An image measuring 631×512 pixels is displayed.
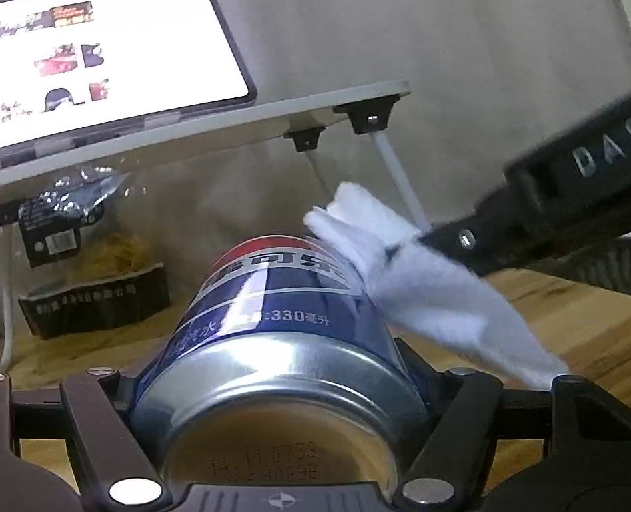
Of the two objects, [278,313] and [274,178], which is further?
[274,178]

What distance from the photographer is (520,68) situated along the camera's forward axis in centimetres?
79.7

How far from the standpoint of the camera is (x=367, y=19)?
2.387ft

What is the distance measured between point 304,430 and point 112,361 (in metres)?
0.479

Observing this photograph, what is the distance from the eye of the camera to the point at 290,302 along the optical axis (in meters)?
0.110

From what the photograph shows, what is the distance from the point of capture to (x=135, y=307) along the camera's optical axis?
660mm

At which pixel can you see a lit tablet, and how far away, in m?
(95,72), 0.354 m

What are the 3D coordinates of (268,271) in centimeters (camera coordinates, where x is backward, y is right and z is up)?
(-13.2, -1.2, -0.4)

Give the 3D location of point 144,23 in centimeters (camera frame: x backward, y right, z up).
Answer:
(-38.6, -14.7, 20.3)

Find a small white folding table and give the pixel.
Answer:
[148, 157]

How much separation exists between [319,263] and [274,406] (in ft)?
0.202

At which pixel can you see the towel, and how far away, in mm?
(428, 289), 158 mm

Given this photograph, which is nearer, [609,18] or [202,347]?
[202,347]

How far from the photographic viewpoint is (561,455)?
0.068 m

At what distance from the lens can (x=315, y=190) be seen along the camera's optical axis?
0.752 metres

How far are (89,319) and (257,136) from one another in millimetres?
393

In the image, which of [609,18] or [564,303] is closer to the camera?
[564,303]

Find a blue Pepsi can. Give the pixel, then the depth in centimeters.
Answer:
(274,336), 9.3 centimeters

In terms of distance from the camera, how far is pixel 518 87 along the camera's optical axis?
80.0 centimetres

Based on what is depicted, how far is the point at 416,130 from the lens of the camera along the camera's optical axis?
775 millimetres

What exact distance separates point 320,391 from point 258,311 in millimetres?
27
